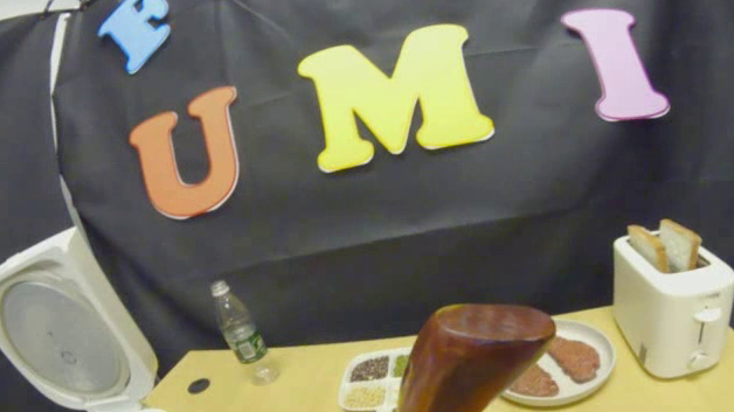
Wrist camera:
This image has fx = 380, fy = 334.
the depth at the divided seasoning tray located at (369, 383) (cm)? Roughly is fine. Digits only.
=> 53
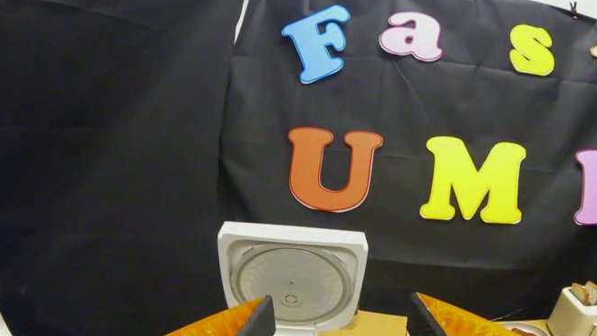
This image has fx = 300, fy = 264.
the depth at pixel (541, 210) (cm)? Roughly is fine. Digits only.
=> 64
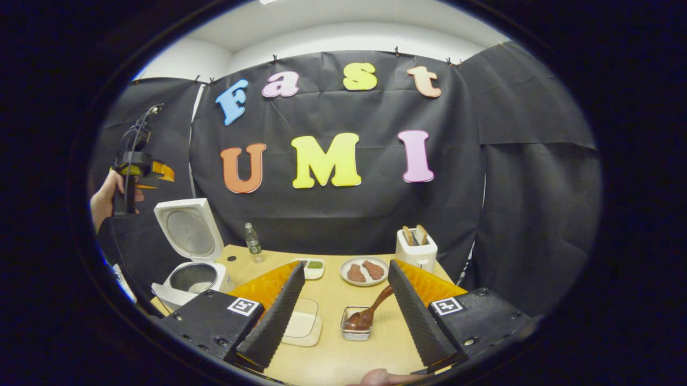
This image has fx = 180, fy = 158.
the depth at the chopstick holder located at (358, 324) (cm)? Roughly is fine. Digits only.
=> 30
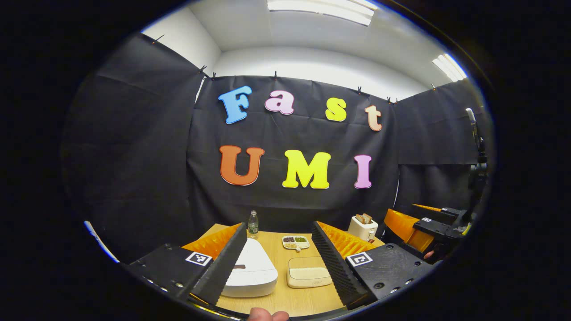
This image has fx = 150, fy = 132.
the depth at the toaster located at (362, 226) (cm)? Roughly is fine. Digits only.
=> 62
